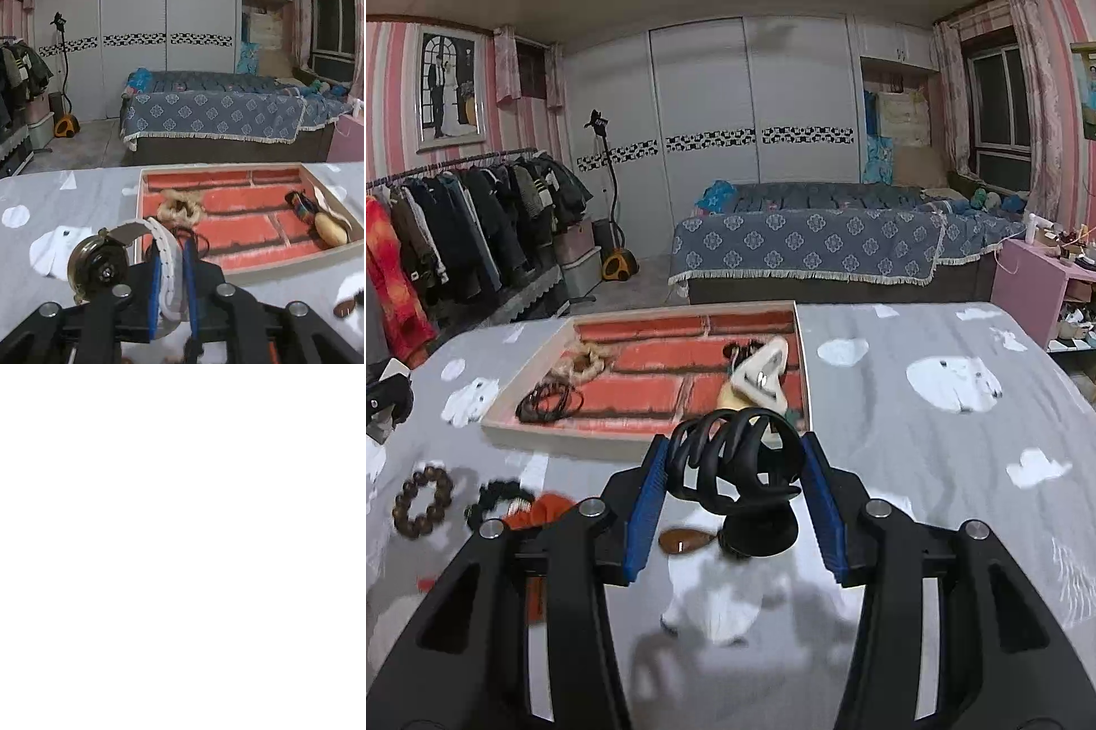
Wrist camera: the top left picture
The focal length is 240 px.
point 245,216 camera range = 0.4 m
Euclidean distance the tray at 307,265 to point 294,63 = 3.8 m
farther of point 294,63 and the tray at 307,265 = Point 294,63
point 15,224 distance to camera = 0.3 m
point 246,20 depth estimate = 2.9 m
